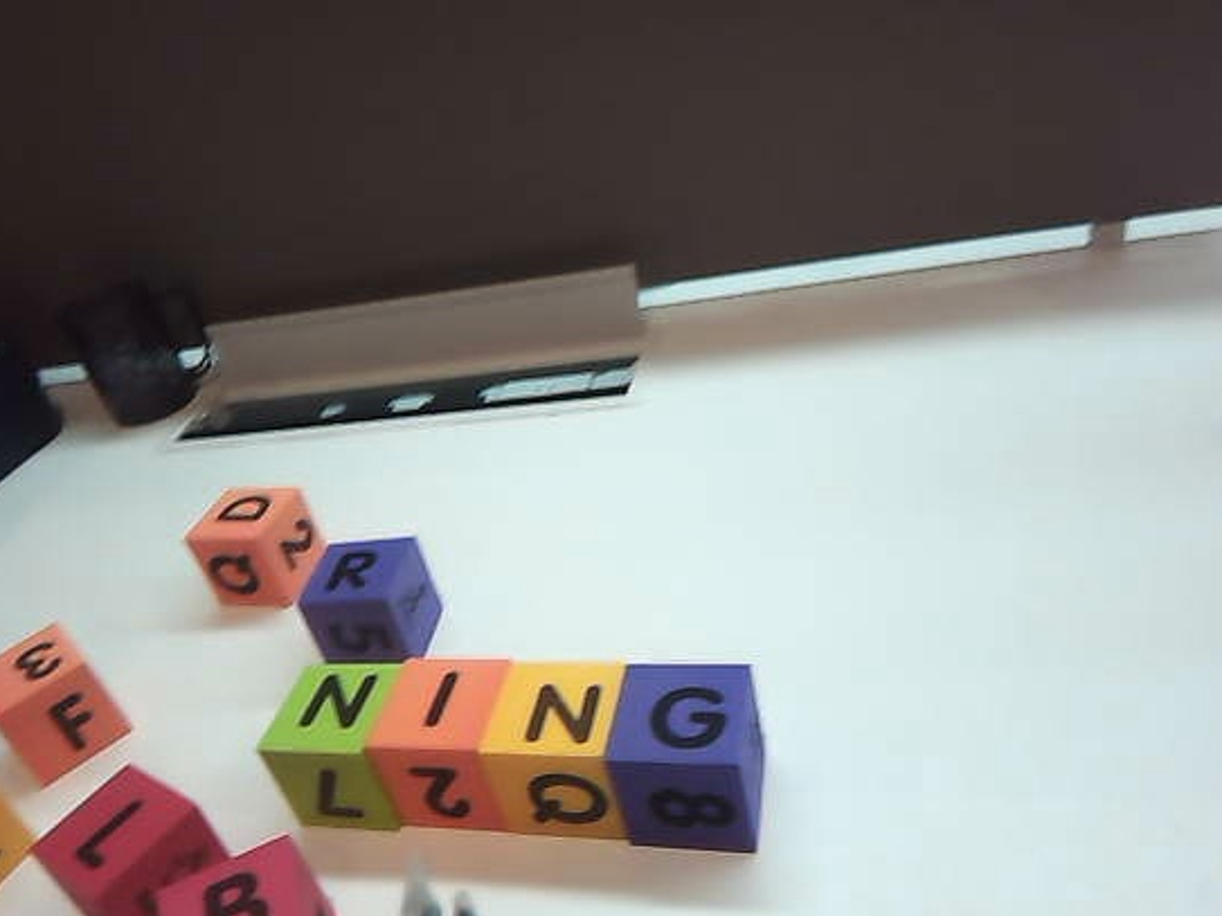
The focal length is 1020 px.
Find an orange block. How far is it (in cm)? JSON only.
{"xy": [253, 543], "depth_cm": 57.1}
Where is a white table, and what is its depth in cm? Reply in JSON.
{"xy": [977, 566], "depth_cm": 48.3}
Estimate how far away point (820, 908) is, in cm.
36.4
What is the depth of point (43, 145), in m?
0.81
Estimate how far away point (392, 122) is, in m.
0.74
